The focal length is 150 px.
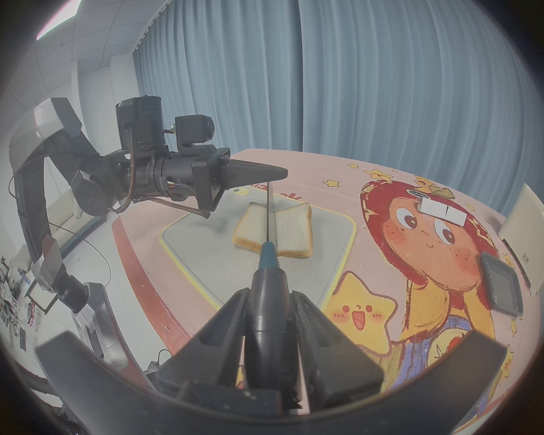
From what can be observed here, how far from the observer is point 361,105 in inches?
25.51

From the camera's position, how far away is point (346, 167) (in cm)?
37.6

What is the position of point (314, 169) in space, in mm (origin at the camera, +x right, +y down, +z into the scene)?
(112, -126, 368)

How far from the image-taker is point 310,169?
0.373 m

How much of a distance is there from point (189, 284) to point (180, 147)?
0.149 metres

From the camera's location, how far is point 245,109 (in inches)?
40.25

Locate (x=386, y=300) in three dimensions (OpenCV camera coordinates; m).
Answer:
(0.113, 0.082, 0.110)

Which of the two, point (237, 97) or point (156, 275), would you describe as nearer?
point (156, 275)

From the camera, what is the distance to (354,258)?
154 mm

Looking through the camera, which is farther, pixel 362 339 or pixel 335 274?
pixel 335 274

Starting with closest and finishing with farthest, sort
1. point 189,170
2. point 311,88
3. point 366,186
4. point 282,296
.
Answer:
point 282,296 → point 189,170 → point 366,186 → point 311,88

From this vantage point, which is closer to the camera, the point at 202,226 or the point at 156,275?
the point at 156,275

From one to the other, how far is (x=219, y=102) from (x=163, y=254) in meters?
1.480

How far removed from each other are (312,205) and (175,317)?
0.785ft

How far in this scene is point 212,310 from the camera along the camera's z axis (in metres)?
0.119

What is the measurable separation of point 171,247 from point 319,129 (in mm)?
1011

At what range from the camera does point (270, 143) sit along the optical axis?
1077 mm

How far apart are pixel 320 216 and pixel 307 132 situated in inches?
34.03

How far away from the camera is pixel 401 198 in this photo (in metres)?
0.241

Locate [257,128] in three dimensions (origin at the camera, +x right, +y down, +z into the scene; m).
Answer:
(-0.116, -0.730, 1.082)

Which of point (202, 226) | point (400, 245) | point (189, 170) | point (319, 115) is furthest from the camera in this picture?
point (319, 115)

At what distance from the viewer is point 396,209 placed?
0.709ft

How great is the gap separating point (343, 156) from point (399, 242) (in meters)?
0.894
